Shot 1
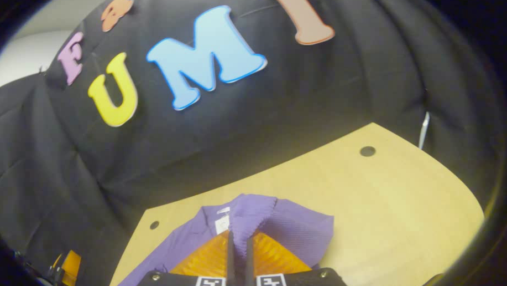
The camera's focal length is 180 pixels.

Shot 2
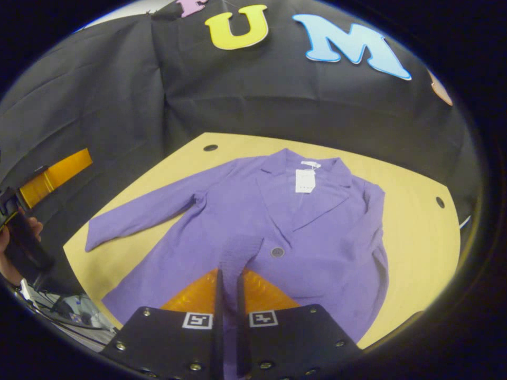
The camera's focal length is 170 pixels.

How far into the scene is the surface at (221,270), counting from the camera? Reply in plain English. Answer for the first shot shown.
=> The depth is 6.5 centimetres.
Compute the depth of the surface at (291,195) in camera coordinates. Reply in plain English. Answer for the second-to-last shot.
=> The surface at (291,195) sits about 47.1 centimetres away.
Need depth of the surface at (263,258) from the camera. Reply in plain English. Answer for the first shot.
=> About 7.8 centimetres.
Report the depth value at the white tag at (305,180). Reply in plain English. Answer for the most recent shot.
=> Somewhere near 38.3 centimetres.
